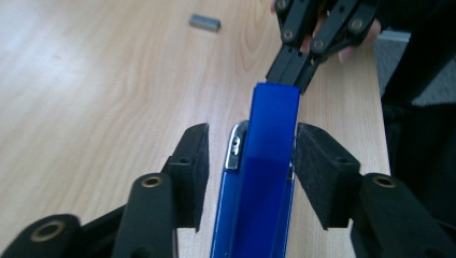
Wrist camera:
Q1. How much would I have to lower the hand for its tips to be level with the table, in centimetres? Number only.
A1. 8.6

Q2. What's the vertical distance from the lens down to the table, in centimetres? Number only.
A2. 19.0

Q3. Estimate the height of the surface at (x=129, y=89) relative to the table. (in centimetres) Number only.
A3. 0.0

